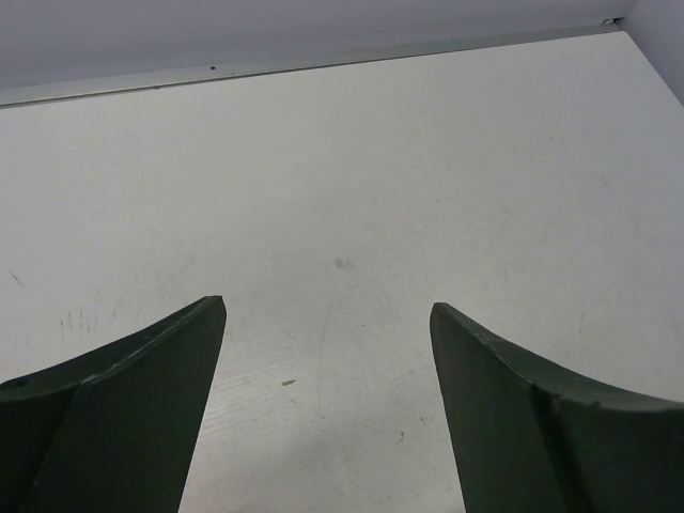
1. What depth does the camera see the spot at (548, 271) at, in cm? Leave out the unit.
48
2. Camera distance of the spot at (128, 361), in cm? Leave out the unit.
9
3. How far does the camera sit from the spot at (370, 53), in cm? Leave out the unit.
57
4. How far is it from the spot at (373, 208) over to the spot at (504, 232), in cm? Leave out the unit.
16
